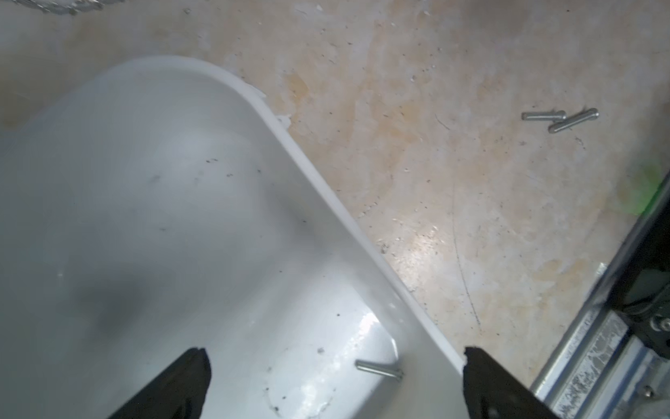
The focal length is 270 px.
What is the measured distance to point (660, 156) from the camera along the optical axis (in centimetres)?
23.4

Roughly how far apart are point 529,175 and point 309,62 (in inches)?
7.55

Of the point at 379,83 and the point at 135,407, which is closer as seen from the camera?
the point at 135,407

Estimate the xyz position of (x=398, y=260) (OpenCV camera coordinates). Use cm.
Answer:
(4.6, 3.4, 19.5)

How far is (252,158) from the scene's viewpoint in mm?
183

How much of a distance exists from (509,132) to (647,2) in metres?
0.193

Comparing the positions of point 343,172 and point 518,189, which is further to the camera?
point 518,189

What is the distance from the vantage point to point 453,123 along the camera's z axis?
207 millimetres

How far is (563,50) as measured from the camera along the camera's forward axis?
0.225 m

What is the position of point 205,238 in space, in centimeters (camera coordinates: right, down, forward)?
(-8.3, 1.8, 17.6)

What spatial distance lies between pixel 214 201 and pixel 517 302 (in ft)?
0.767

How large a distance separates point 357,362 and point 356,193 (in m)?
0.109

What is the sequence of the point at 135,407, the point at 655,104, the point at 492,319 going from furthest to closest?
the point at 655,104 → the point at 492,319 → the point at 135,407

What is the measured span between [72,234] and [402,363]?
8.75 inches

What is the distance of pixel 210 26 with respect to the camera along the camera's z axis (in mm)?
184

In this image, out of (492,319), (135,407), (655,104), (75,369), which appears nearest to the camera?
(135,407)

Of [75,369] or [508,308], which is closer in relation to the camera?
[75,369]

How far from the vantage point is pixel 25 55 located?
0.549 feet

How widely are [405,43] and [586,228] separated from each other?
8.10 inches

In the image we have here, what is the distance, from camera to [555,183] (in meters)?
0.218

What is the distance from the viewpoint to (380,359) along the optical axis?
187 mm

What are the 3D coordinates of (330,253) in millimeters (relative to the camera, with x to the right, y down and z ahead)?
(-3, 28, 187)

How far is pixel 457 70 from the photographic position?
21.0 cm
